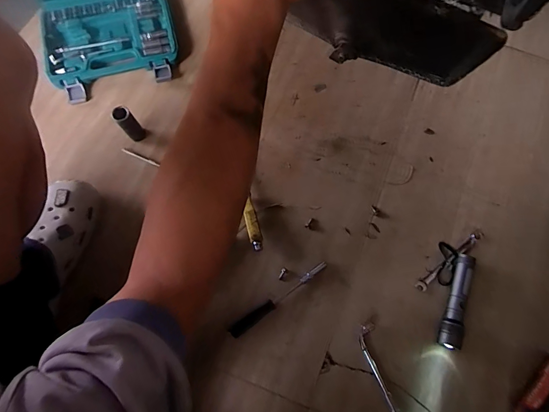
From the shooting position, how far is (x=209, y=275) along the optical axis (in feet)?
0.892

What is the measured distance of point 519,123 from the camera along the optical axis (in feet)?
2.121

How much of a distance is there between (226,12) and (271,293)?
414mm

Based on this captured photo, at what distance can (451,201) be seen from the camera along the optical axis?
596mm

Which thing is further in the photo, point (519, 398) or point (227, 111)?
point (519, 398)

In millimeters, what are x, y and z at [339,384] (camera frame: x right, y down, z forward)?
(93, 255, 507)

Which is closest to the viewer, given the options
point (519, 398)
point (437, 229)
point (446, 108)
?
point (519, 398)

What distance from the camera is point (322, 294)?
556mm

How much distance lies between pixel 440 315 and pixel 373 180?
0.242 meters

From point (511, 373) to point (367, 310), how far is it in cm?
21.6

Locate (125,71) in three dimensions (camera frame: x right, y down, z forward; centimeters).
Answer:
(-27.9, -25.5, 67.2)

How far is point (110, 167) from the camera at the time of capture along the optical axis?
637 millimetres

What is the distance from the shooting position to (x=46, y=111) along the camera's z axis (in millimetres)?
661

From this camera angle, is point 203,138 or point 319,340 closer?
point 203,138

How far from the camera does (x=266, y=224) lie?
0.610 meters

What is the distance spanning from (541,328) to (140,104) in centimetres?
78.7

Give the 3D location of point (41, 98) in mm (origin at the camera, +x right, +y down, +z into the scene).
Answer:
(-422, -196, 659)

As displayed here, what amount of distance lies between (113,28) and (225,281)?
0.531 metres

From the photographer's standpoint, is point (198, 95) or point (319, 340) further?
point (319, 340)

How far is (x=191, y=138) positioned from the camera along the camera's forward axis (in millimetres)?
273

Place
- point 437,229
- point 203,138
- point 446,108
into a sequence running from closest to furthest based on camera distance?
point 203,138, point 437,229, point 446,108

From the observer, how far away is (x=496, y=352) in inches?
20.68

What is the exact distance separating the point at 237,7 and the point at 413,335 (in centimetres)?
50.0
